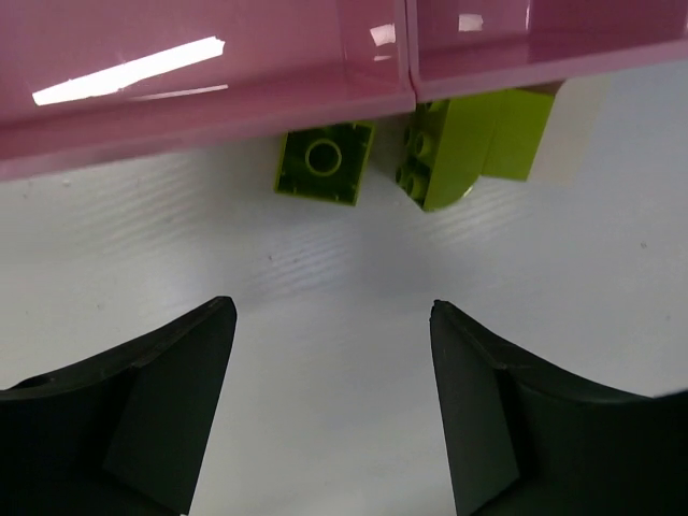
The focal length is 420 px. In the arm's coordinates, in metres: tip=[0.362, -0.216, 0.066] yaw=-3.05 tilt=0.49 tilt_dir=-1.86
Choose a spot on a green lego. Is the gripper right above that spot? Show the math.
Green lego: pixel (324, 160)
Spot straight below the gripper: (310, 255)
Gap right in the picture: about 0.003 m
Gap up in the picture: about 0.046 m
Picture right, in the arm's axes = (cos(yaw), sin(yaw)) = (cos(-3.05), sin(-3.05)) = (-0.996, -0.091)
Picture up, in the arm's axes = (-sin(yaw), cos(yaw)) = (0.091, -0.996)
Move = gap right * picture right + gap up * picture up = 0.003 * (-0.996, -0.091) + 0.046 * (0.091, -0.996) = (0.001, -0.046) m
Target = tip + move = (0.362, -0.216) + (0.001, -0.046) = (0.363, -0.262) m
Length of the move = sqrt(0.001^2 + (-0.046)^2) = 0.046 m
Lined up (within 0.02 m)? 0.046 >= 0.02, so no
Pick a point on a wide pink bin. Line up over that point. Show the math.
Wide pink bin: pixel (105, 81)
Spot straight below the gripper: (310, 255)
Gap right in the picture: about -0.071 m
Gap up in the picture: about 0.074 m
Picture right, in the arm's axes = (cos(yaw), sin(yaw)) = (cos(-3.05), sin(-3.05)) = (-0.996, -0.091)
Picture up, in the arm's axes = (-sin(yaw), cos(yaw)) = (0.091, -0.996)
Move = gap right * picture right + gap up * picture up = -0.071 * (-0.996, -0.091) + 0.074 * (0.091, -0.996) = (0.077, -0.067) m
Target = tip + move = (0.362, -0.216) + (0.077, -0.067) = (0.439, -0.283) m
Length of the move = sqrt(0.077^2 + (-0.067)^2) = 0.102 m
Lined up already (within 0.02 m)? 0.102 >= 0.02, so no
